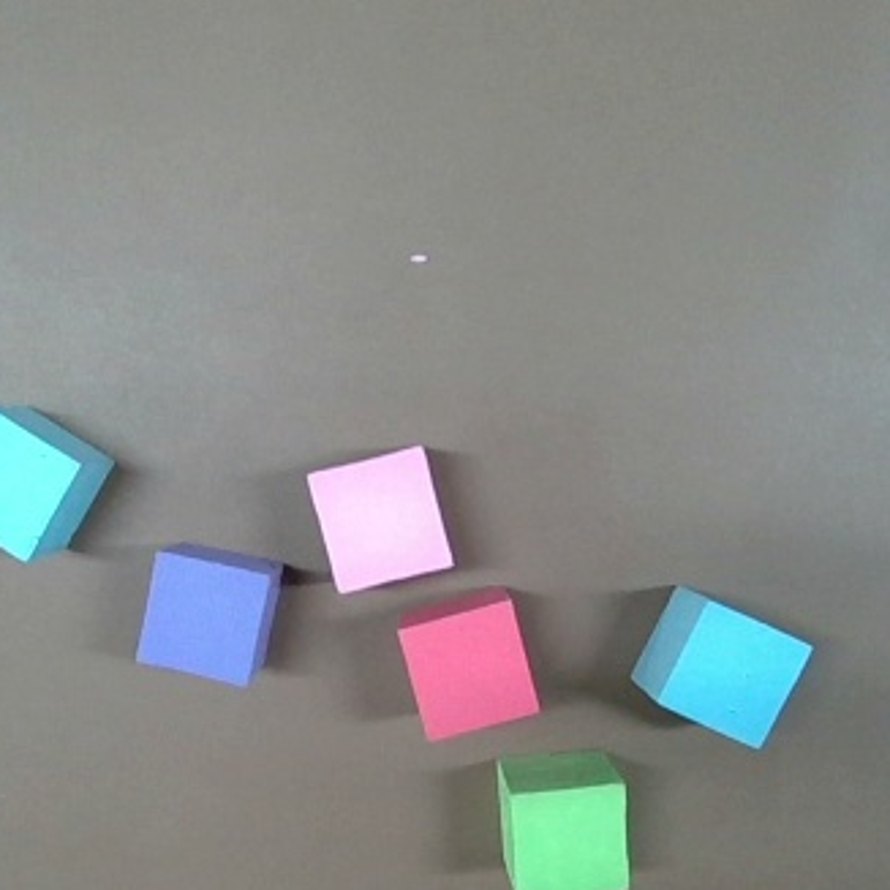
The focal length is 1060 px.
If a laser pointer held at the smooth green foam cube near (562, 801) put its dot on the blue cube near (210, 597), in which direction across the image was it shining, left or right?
Left.
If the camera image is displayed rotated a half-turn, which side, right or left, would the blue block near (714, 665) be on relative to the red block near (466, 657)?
Left.
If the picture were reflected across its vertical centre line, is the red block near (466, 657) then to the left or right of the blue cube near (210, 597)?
Left.
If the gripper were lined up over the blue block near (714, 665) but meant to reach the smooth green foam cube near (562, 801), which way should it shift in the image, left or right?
Left.
